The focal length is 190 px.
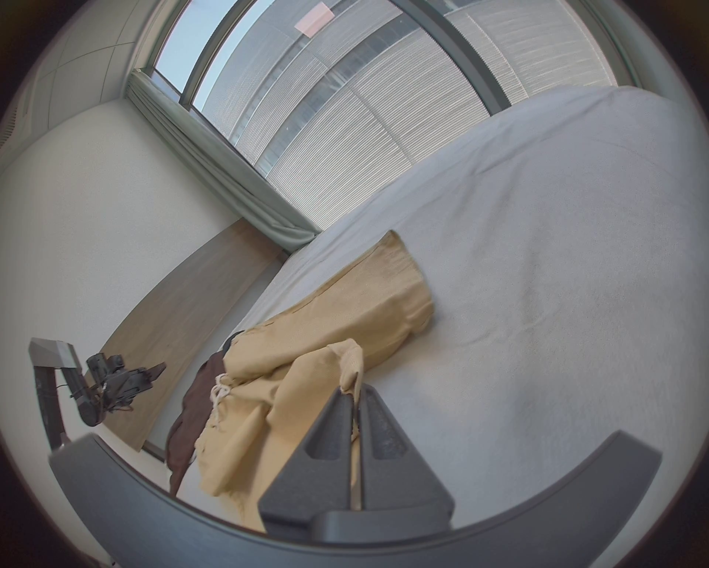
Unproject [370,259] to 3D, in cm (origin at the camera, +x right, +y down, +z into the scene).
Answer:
(2.8, -4.1, 31.1)

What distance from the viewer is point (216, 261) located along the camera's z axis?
100.3 centimetres

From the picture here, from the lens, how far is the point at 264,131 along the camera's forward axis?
948 mm

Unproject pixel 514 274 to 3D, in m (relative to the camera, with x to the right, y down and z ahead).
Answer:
(0.122, -0.007, 0.118)

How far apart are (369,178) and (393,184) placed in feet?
1.130

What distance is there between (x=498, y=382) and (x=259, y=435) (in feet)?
0.808

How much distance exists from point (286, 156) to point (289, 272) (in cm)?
77.1

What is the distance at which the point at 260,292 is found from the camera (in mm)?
1155

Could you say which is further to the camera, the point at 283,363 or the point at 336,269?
the point at 336,269

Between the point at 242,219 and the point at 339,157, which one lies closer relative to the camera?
the point at 339,157

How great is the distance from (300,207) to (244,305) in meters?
0.735

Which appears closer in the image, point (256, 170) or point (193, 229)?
point (193, 229)

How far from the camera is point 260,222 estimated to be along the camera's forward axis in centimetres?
117.7

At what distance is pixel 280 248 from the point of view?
1394mm

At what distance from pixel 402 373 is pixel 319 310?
0.670ft

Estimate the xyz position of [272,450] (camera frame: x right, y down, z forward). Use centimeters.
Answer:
(-8.4, 17.2, 15.0)

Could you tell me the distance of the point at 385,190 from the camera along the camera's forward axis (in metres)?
0.772

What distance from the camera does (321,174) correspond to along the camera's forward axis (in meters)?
1.074

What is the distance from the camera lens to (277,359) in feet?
0.624

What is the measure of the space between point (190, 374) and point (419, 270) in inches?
42.35

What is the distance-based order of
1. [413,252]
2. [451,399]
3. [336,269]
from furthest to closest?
1. [336,269]
2. [413,252]
3. [451,399]

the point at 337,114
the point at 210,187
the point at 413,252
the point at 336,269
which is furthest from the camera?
the point at 210,187

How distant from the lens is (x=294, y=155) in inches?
40.49
